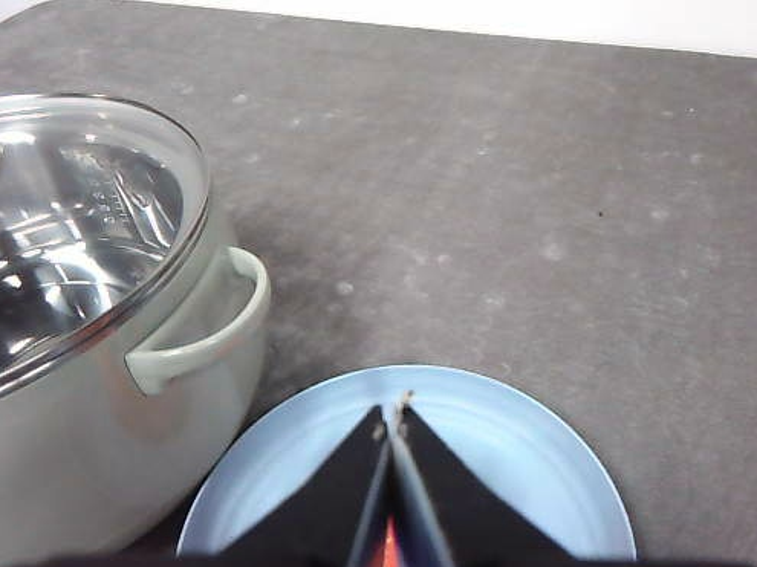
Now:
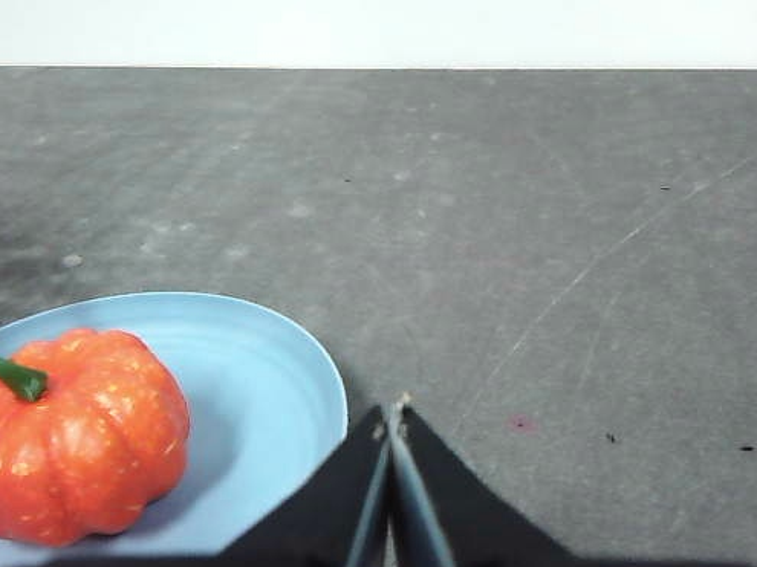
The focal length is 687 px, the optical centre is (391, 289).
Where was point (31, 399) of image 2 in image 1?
hidden
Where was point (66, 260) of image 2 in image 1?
[339, 287]
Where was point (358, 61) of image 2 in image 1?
[605, 35]
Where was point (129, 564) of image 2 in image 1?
on the gripper
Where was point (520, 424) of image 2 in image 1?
out of view
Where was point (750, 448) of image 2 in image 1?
out of view
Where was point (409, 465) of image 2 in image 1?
on the gripper
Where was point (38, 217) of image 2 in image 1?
[307, 227]
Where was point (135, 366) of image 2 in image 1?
hidden
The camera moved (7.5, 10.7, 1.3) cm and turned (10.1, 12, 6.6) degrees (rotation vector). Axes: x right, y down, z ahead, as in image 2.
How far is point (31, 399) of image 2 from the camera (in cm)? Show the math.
In image 1: hidden, so can't triangulate
Estimated depth ~ 23.7 cm
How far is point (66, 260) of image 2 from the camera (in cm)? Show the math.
In image 1: (339, 287)
Lens distortion: small
Corrected for the turn = (339, 287) rotated by (-10.1, -12, -6.6) degrees = (195, 427)
Disparity in y = 427 - 260 = 167 px
Pixels from centre = 427 - 289 = 138 px
Depth = (focal length * move down - pixels from centre * move ahead) / disparity = (687 * 10.7 - 138 * 1.3) / 167 = (7350.9 - 179.4) / 167 = 7171.5 / 167 = 42.9 cm
